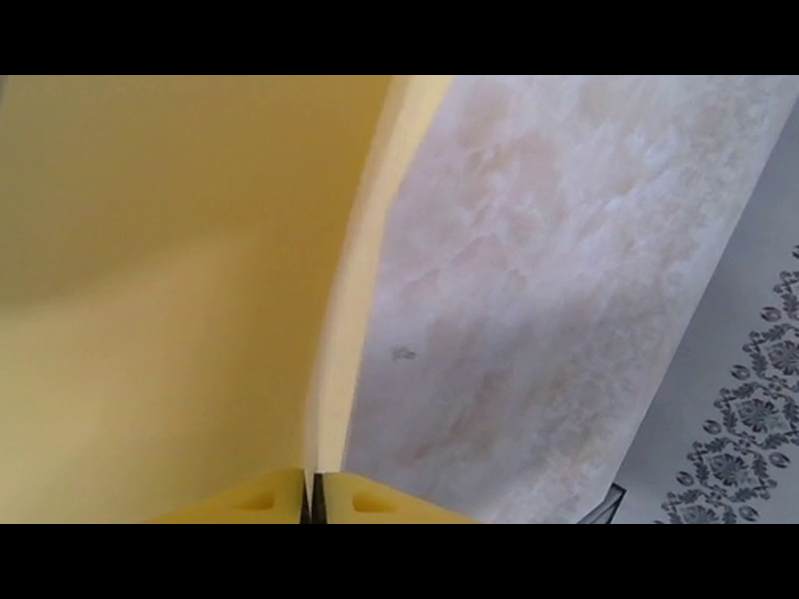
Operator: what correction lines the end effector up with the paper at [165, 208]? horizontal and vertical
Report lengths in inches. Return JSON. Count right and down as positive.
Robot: {"right_in": -1.2, "down_in": -1.2}
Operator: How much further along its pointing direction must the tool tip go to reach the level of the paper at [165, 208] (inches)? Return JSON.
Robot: {"result_in": 1.9}
